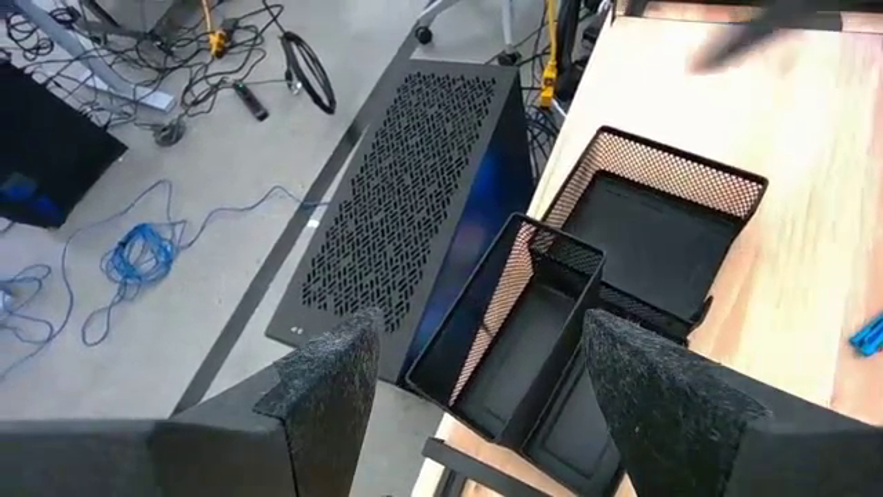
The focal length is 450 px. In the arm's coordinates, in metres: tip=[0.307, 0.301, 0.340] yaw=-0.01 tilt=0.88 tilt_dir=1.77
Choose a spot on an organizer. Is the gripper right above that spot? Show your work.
Organizer: pixel (489, 366)
Spot straight below the gripper: (553, 452)
Error right in the image ~ -0.054 m
Error up in the image ~ 0.079 m
Image right, in the arm's axes = (cos(yaw), sin(yaw)) = (cos(-0.01), sin(-0.01)) = (1.000, -0.010)
Image up, in the arm's axes = (-sin(yaw), cos(yaw)) = (0.010, 1.000)
Move = error right * image right + error up * image up = -0.054 * (1.000, -0.010) + 0.079 * (0.010, 1.000) = (-0.053, 0.080) m
Goal = tip + move = (0.307, 0.301) + (-0.053, 0.080) = (0.254, 0.381) m
Distance to move = sqrt((-0.053)**2 + 0.080**2) = 0.096 m
Lined up (within 0.02 m)? 0.096 >= 0.02, so no
